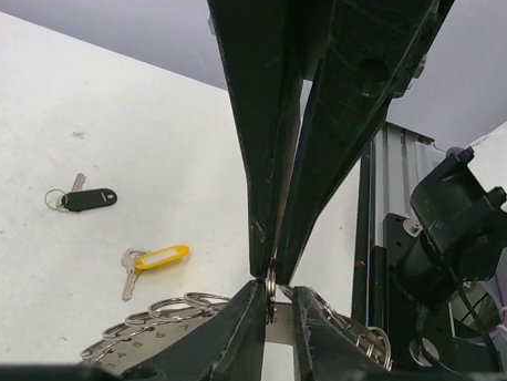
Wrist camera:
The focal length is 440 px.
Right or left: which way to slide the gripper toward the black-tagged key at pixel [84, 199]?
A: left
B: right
A

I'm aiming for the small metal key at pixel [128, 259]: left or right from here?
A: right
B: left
B

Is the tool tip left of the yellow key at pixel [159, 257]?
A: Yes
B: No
B

